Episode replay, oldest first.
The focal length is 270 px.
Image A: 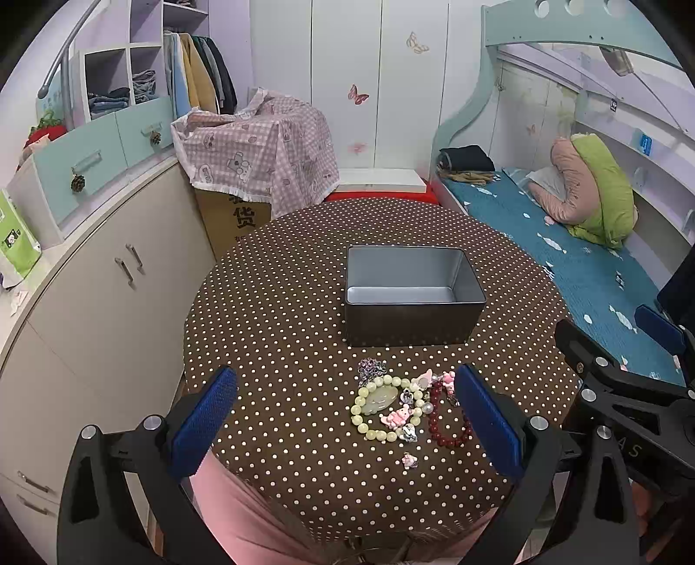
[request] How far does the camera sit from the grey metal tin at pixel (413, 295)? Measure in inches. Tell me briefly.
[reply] About 13.6 in from the camera.
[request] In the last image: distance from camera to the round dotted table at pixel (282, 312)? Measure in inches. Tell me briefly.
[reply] The depth is 13.1 in.
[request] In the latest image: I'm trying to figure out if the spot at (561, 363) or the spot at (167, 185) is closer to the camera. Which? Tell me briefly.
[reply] The spot at (561, 363) is in front.
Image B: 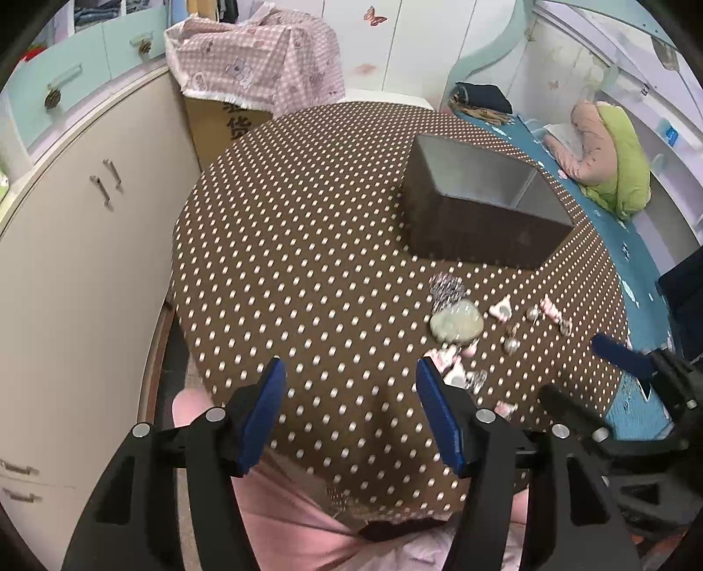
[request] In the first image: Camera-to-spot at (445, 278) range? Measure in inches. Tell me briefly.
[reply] Its depth is about 13.6 in.
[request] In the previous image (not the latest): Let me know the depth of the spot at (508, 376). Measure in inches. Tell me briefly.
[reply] Approximately 10.1 in.
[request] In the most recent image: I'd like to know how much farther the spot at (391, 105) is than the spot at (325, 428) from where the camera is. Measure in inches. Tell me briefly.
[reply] The spot at (391, 105) sits 10.0 in further back.
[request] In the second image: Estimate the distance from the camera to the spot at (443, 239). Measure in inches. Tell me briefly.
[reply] Depth: 7.9 in.
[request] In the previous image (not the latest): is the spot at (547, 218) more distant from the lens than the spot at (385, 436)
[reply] Yes.
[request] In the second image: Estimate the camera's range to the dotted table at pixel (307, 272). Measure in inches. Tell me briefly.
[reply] Approximately 8.1 in.
